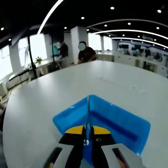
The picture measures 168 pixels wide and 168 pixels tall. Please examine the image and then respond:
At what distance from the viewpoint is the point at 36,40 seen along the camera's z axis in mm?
2856

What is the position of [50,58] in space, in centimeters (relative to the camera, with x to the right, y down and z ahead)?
(-193.6, -149.7, 375.8)

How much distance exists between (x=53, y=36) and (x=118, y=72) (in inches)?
68.43

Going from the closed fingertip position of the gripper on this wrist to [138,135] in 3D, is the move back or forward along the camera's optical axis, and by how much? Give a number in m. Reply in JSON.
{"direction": "back", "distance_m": 0.020}

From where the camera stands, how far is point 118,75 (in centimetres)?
46.3

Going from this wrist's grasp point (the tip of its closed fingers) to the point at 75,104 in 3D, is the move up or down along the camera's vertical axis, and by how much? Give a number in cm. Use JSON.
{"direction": "up", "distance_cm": 2.2}

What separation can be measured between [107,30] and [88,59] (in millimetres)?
3936

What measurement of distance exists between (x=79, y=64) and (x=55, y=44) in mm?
1327

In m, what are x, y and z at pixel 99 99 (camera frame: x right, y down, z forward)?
(0.039, 0.039, 0.178)

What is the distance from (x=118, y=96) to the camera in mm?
263

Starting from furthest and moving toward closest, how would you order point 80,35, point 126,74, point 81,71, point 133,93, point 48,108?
point 80,35, point 81,71, point 126,74, point 133,93, point 48,108

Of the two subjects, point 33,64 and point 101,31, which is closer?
point 33,64

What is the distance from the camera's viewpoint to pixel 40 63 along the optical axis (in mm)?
2318

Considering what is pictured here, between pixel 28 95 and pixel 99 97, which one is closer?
pixel 99 97

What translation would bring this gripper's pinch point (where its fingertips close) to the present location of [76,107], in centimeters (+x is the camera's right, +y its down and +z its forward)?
(-2.9, -1.6, 5.0)

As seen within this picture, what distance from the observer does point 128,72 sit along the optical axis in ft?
1.748

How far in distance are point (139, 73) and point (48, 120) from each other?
0.680 meters

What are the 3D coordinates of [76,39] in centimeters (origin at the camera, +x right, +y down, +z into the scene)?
(-43.2, -235.1, 333.6)

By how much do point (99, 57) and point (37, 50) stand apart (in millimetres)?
3239

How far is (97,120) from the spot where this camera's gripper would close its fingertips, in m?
0.065

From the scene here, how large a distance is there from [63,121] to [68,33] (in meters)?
4.885

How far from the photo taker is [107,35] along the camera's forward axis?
475.4cm

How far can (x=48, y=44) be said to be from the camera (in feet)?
11.245

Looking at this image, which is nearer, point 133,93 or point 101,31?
point 133,93

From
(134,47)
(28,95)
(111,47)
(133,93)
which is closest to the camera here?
(133,93)

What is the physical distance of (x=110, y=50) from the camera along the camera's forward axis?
5077 millimetres

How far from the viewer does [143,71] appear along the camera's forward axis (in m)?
0.554
